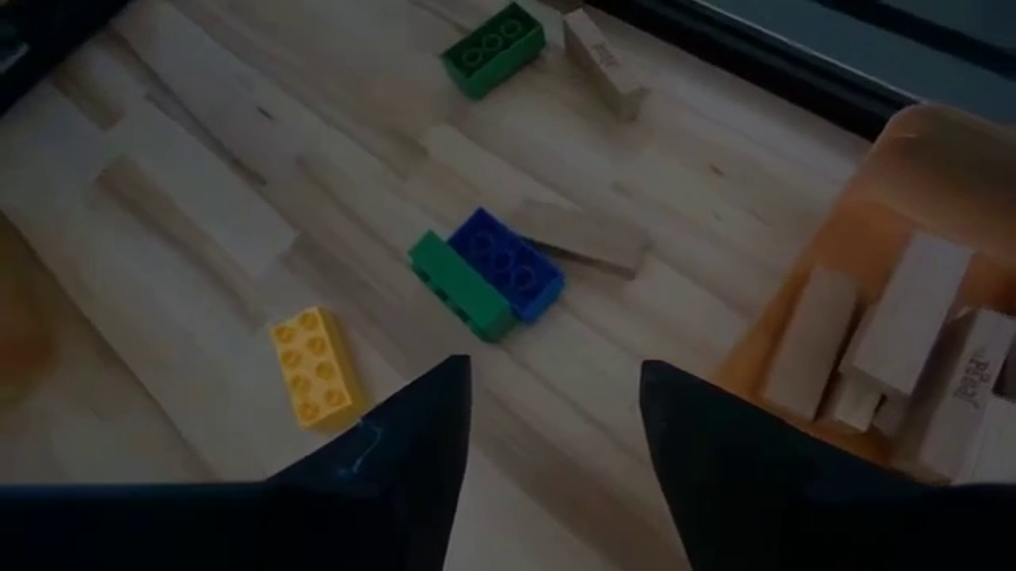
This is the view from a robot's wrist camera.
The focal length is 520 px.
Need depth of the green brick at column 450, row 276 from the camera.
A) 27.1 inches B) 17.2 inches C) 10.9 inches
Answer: C
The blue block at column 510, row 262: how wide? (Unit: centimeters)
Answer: 3.0 centimeters
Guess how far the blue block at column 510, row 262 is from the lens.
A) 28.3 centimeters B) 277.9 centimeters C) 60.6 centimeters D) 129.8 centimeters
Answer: A
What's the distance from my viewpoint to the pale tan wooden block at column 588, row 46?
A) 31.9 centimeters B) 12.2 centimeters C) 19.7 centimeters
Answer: A
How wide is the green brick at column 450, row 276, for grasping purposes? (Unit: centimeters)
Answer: 2.3 centimeters
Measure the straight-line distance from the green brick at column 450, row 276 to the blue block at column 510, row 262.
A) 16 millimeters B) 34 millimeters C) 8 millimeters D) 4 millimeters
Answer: B
